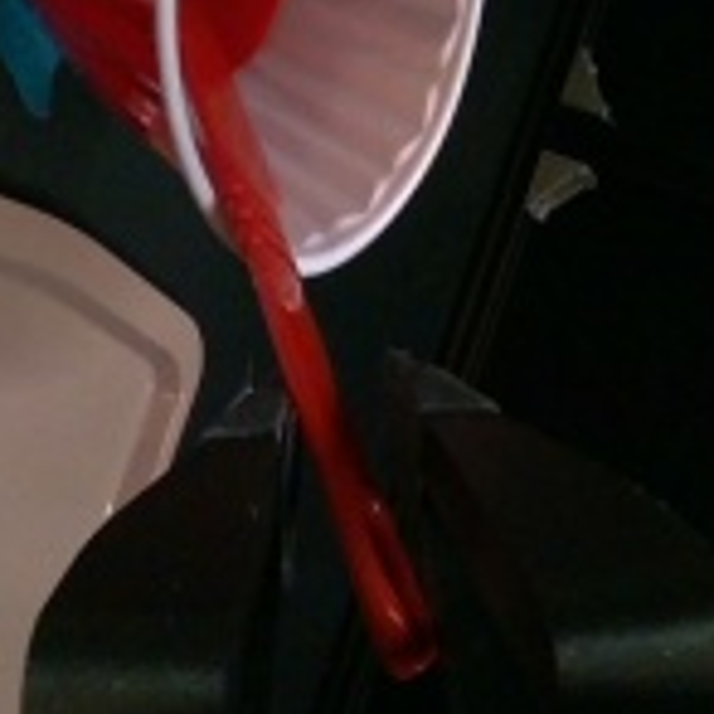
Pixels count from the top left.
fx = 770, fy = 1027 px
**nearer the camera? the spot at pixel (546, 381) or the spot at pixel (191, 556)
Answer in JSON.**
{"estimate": "spot at pixel (191, 556)"}

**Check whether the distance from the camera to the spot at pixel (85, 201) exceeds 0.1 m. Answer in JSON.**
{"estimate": true}

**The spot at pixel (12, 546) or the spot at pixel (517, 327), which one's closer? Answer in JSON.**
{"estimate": "spot at pixel (12, 546)"}

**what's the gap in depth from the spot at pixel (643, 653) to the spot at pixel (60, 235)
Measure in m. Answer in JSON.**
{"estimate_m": 0.161}

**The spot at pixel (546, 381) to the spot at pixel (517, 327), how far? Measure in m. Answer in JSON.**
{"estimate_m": 0.030}

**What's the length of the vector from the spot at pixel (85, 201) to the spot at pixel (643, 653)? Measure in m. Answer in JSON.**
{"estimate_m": 0.213}

